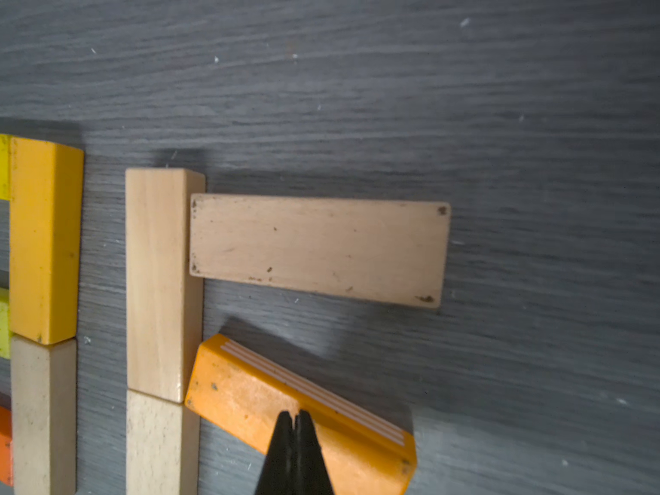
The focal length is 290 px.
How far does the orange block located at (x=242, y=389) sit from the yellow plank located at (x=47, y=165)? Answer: About 5 in.
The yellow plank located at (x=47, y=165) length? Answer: About 4 in.
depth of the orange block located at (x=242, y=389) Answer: About 4 in.
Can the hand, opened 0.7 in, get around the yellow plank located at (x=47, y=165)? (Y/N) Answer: N.
